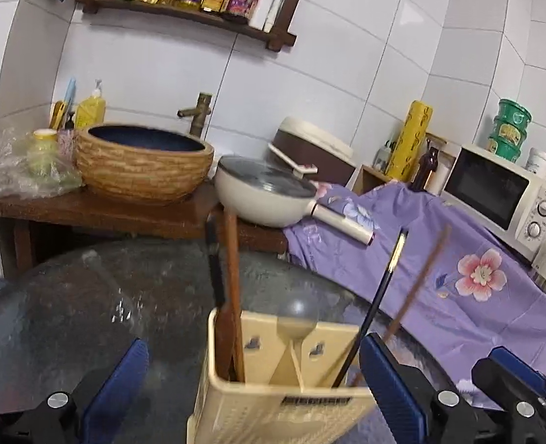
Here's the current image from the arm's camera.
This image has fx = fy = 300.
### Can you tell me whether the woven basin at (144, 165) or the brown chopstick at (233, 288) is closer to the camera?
The brown chopstick

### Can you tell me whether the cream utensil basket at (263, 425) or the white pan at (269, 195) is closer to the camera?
The cream utensil basket

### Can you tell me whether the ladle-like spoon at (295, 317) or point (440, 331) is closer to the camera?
The ladle-like spoon at (295, 317)

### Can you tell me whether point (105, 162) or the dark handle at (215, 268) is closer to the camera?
The dark handle at (215, 268)

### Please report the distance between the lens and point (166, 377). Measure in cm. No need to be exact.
30 centimeters

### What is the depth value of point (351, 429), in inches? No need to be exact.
12 inches

